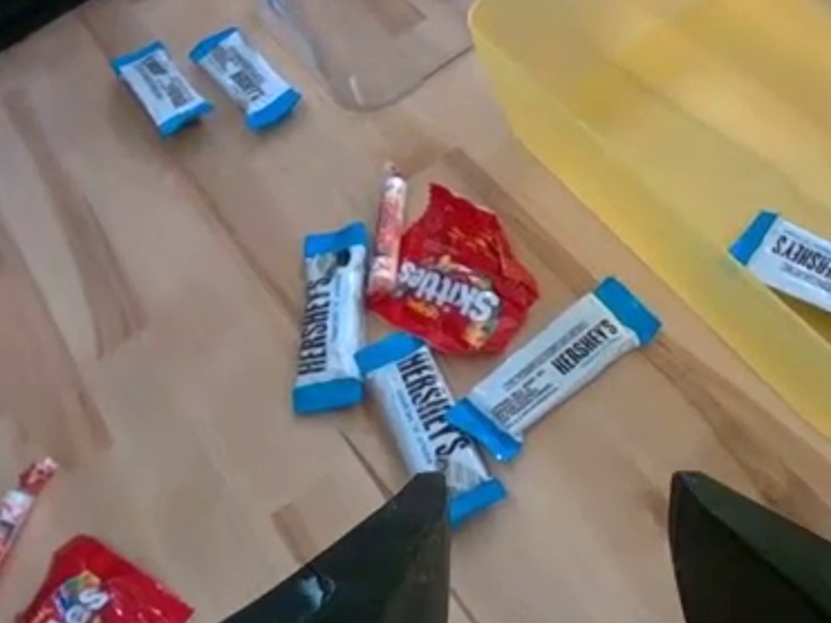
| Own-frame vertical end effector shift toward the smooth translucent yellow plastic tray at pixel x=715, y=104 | up |
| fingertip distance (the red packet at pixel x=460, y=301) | 226 millimeters |
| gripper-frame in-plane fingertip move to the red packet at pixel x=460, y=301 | 32 millimeters to the left and 23 millimeters down |
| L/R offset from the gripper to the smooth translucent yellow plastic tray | 93 millimeters to the right |
